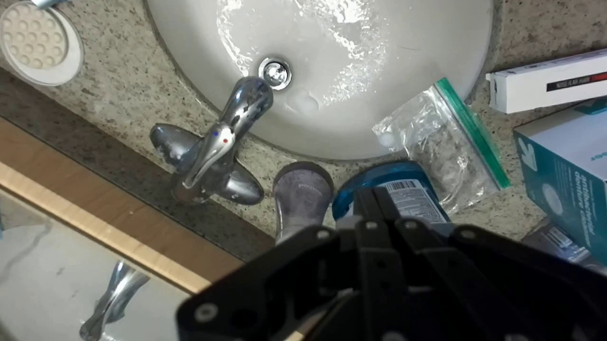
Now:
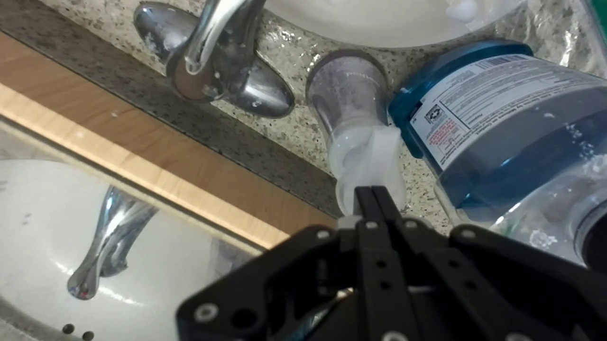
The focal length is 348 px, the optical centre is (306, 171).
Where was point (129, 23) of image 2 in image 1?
[146, 136]
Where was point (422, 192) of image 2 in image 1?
hidden
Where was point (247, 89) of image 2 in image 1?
[229, 185]
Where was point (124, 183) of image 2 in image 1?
[135, 263]
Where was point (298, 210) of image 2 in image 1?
hidden
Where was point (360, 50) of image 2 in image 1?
[312, 163]
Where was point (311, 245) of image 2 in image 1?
on the gripper
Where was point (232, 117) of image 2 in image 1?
[216, 202]
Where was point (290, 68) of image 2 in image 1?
[261, 171]
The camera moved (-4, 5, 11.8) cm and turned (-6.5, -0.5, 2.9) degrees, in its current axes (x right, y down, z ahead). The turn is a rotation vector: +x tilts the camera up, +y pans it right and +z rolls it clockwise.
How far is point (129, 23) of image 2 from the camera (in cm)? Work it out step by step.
Same point in image 1: (146, 136)
Lens distortion: small
With the camera's turn undone = (146, 136) rotated by (6.5, 0.5, -2.9) degrees = (144, 104)
Disparity in y = 104 − 23 = 81 px
Pixels from centre = 104 − 171 = -67 px
Depth = (focal length × move down − pixels from centre × move ahead) ÷ disparity = (348 × 5 − (-67) × 11.8) ÷ 81 = (1740 − (-790.6)) ÷ 81 = 2530.6 ÷ 81 = 31.2 cm
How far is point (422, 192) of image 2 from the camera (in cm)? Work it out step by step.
Same point in image 1: hidden, so can't triangulate
Depth ≈ 39.9 cm
